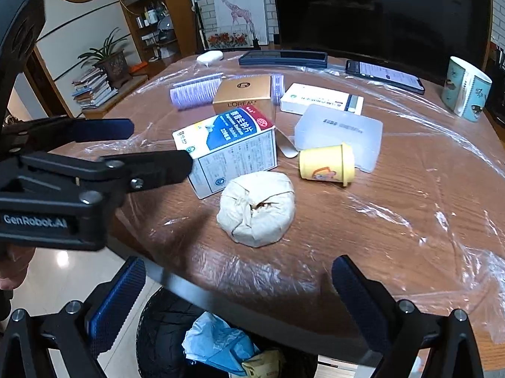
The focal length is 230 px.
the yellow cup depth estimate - 16.1 cm
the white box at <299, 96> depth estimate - 24.7 cm
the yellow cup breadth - 2.7 cm
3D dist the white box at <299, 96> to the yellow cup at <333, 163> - 12.7 cm
